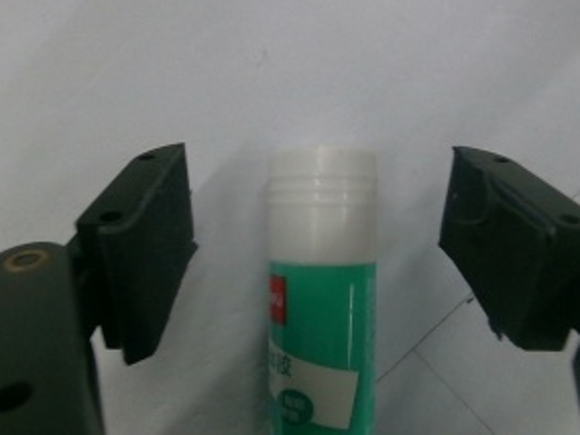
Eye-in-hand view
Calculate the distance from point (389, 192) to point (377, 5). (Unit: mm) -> 50 mm or so.
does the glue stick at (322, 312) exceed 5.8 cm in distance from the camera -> yes
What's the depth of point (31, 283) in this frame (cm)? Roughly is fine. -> Approximately 7 cm.
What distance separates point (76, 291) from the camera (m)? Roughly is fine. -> Its depth is about 0.07 m.
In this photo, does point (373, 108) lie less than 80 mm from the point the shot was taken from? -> no
